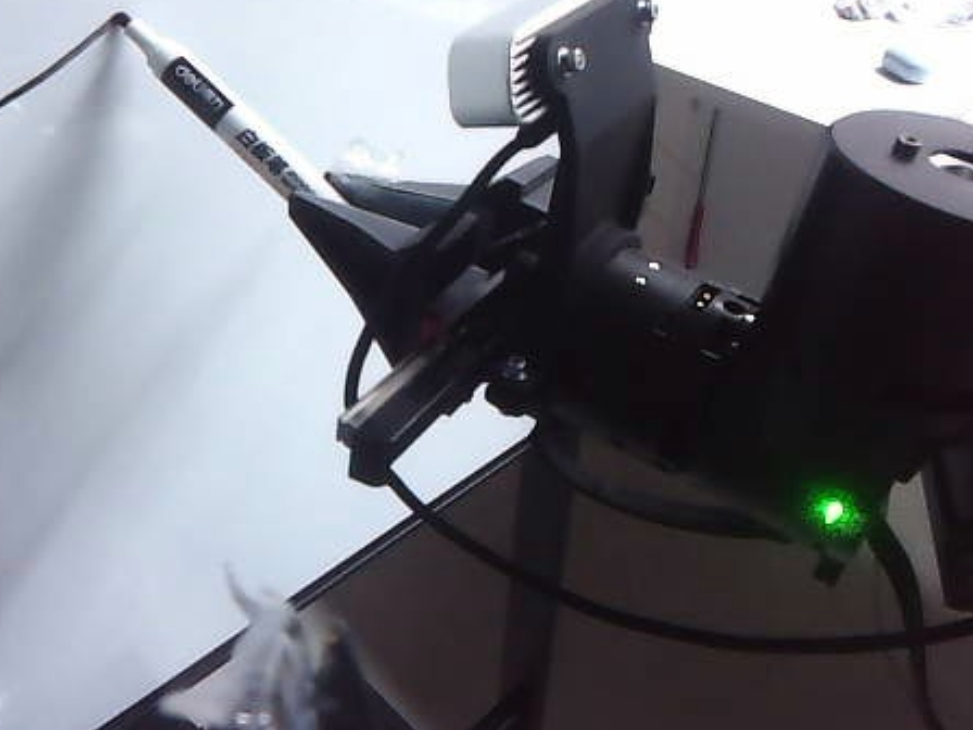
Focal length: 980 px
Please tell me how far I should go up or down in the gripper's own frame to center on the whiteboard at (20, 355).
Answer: 14.3 cm down
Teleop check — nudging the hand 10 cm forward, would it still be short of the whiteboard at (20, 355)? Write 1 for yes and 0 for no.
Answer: 1
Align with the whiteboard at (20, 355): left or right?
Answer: left
